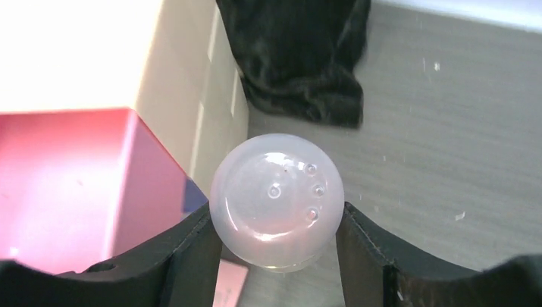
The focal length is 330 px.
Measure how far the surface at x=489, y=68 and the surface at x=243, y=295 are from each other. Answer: 420 mm.
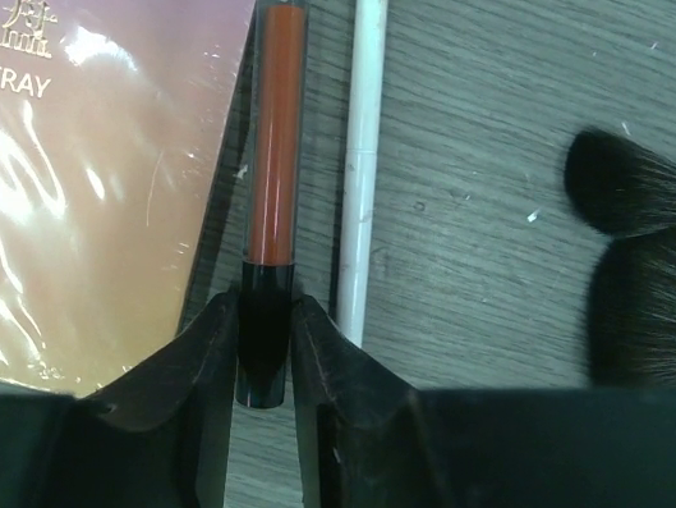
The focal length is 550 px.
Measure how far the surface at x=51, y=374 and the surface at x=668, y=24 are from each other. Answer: 190 mm.
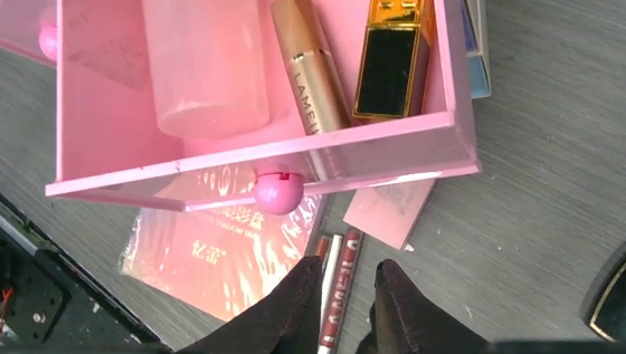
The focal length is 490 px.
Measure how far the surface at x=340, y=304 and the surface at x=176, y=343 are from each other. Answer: 166 mm.
